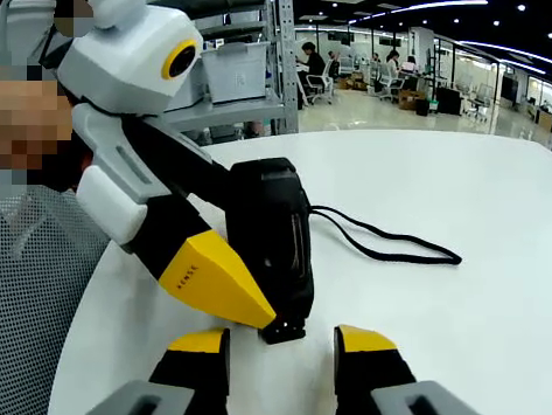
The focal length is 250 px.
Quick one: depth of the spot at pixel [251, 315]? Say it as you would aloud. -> ninety-four millimetres
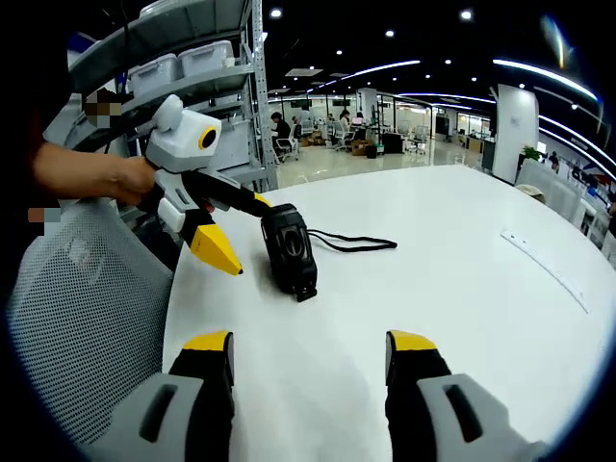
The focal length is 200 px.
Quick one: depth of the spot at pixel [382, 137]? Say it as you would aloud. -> four thousand two hundred seventy-eight millimetres
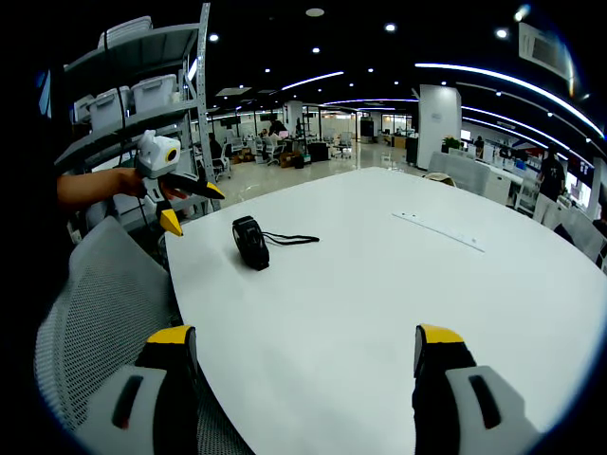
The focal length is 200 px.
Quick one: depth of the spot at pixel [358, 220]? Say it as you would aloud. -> five hundred twenty-eight millimetres
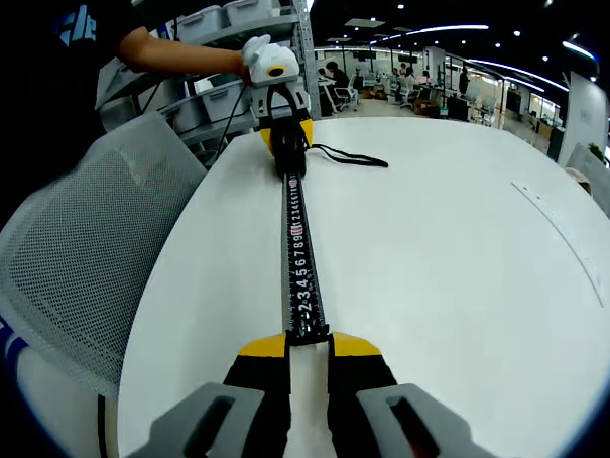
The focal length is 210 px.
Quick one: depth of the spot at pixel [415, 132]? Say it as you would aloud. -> four hundred forty-eight millimetres
